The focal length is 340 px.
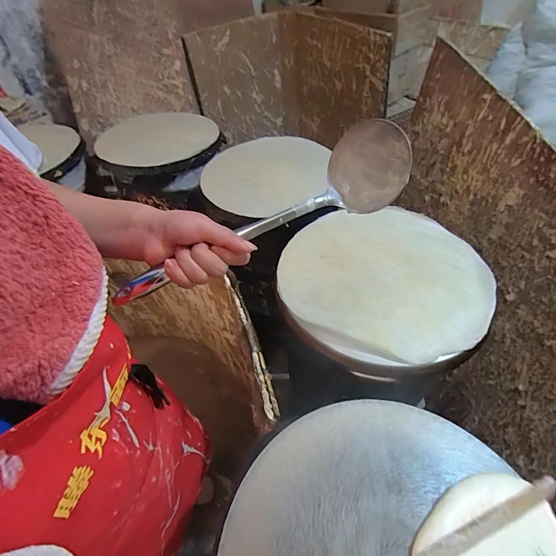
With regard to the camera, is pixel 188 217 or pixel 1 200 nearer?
pixel 1 200

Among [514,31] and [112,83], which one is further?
[514,31]

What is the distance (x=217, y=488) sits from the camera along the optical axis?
1.159m

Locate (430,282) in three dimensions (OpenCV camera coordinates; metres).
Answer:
(0.278, 0.009, 0.613)

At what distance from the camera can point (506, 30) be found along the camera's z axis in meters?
2.028

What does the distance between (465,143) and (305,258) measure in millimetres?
710

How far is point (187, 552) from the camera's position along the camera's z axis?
1.037m

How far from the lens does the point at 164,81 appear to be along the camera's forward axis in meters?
1.646

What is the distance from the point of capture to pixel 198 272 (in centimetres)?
33.3

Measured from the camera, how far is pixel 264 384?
612 millimetres

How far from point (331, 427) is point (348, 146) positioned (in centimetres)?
36.0

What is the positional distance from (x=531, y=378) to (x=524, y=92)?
226.0 cm

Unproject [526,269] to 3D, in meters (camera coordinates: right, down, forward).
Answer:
(0.531, -0.018, 0.719)

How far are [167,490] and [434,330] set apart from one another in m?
0.487

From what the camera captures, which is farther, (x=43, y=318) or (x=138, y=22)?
(x=138, y=22)

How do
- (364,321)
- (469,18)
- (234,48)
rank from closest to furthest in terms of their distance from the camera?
(364,321) → (234,48) → (469,18)

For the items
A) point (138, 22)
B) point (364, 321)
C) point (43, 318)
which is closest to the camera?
point (43, 318)

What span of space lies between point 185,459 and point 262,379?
0.764 ft

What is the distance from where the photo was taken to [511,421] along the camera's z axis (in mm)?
740

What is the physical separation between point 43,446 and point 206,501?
112.8 cm

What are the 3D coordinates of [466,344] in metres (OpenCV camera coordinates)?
(0.293, 0.104, 0.524)

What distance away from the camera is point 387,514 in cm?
38.4

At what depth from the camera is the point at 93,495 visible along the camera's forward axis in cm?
32.5
